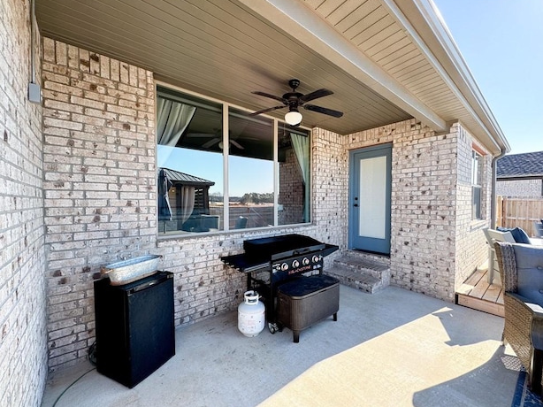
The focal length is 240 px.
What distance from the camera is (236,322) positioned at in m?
3.01

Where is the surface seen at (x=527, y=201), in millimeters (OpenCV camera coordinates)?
(8256, -64, 7479)

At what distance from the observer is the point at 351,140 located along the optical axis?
500 centimetres

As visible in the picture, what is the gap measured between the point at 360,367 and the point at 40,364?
263cm

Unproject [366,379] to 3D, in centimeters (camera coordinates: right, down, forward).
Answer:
(83, 153, 202)

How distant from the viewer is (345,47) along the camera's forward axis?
204 cm

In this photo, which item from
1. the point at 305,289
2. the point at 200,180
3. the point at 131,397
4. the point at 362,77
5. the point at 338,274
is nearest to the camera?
the point at 131,397

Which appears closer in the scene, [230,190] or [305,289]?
[305,289]

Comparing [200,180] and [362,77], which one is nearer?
[362,77]

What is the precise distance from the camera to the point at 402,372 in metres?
2.09

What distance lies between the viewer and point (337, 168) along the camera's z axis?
5018 mm

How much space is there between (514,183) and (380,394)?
16.2m

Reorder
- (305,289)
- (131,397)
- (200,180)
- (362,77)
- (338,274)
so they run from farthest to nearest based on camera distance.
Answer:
(338,274)
(200,180)
(305,289)
(362,77)
(131,397)

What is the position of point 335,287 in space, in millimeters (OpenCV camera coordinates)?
(808, 1062, 2946)

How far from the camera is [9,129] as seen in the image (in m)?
1.26

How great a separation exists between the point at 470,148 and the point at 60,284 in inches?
242

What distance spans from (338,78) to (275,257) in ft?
7.25

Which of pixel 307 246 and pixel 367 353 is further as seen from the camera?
pixel 307 246

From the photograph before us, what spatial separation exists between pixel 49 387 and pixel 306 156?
4.43 m

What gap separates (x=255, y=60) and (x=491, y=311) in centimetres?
439

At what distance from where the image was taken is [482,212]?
5.77 metres

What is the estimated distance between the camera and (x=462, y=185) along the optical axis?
3887 millimetres

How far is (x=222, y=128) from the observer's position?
346cm
